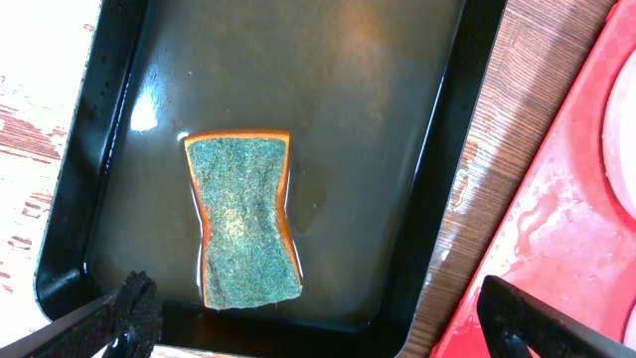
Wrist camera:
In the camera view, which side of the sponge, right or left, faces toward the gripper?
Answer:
right
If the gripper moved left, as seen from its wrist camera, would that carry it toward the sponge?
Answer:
yes
